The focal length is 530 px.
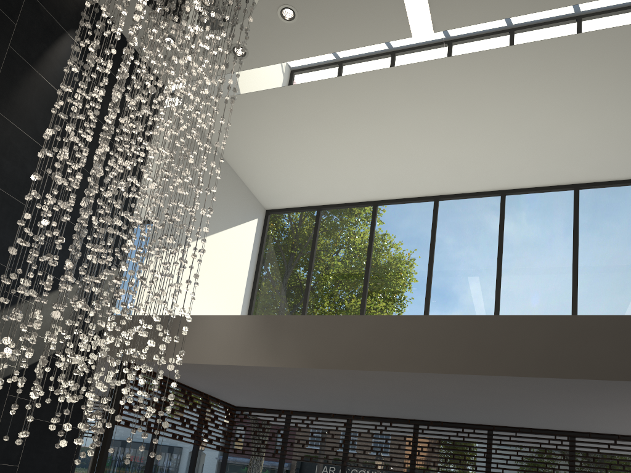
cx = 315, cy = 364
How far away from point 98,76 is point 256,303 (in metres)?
3.59

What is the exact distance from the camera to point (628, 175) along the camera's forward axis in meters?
6.37

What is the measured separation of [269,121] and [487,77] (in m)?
2.48

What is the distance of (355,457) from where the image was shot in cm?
663

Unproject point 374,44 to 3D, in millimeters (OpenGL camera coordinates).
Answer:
(567, 3047, -5065)

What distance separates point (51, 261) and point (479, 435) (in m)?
4.80

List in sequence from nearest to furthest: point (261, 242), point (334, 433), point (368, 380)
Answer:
point (368, 380) → point (334, 433) → point (261, 242)

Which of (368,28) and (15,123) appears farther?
(368,28)

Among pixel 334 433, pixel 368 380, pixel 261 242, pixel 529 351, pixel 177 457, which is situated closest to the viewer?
pixel 529 351

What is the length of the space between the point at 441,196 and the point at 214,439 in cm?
453

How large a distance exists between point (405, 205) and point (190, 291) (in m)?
3.24

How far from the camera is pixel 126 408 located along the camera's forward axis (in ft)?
18.3

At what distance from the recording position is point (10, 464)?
4348 millimetres

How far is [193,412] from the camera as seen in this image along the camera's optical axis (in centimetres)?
658

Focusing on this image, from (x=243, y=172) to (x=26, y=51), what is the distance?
10.9ft

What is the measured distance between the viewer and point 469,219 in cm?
707

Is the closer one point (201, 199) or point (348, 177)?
point (201, 199)

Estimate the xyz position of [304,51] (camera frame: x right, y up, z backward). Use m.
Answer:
(-0.11, 3.09, -5.25)

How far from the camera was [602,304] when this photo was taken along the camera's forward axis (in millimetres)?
6175

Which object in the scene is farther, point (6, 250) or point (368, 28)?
point (368, 28)

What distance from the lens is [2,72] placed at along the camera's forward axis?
4.17 meters

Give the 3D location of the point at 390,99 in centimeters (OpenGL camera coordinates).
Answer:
(81, 285, -571)

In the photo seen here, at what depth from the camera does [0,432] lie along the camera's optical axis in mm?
4257
